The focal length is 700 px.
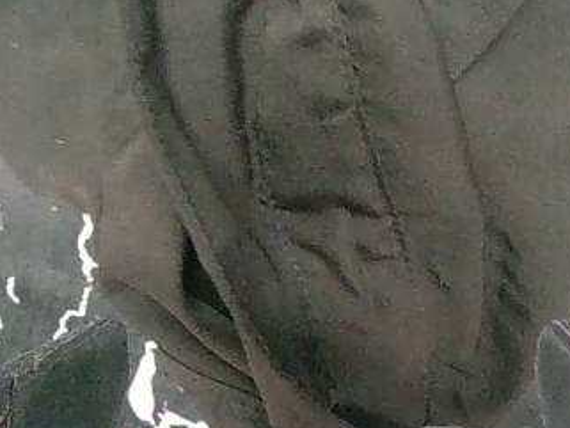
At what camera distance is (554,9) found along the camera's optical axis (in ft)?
0.621

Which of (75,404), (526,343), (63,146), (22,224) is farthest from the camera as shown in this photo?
(22,224)

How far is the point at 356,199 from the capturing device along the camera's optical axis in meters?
0.187

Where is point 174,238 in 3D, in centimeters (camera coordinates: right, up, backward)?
(-2.8, -0.7, -18.6)

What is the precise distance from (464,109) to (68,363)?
123 millimetres

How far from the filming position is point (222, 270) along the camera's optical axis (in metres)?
0.184

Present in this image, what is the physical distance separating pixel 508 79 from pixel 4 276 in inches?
7.25

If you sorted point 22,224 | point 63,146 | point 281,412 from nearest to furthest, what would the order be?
point 281,412
point 63,146
point 22,224

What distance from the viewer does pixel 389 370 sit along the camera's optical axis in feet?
0.627

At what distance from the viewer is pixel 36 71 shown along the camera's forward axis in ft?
0.708

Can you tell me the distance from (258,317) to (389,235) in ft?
0.136

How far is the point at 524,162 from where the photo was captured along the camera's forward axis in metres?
0.197

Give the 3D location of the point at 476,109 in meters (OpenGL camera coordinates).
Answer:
(0.054, 0.030, -0.194)

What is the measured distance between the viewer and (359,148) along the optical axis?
18.4 centimetres

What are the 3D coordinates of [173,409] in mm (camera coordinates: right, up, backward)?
(-39, -70, -251)

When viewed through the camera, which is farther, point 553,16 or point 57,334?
point 57,334

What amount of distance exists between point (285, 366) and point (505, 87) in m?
0.099

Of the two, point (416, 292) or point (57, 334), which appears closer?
point (416, 292)

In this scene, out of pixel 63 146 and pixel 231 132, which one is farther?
pixel 63 146

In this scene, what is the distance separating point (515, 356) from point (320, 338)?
0.061m

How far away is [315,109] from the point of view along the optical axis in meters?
0.183

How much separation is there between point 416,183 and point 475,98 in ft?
0.102

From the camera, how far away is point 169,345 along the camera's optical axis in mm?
199
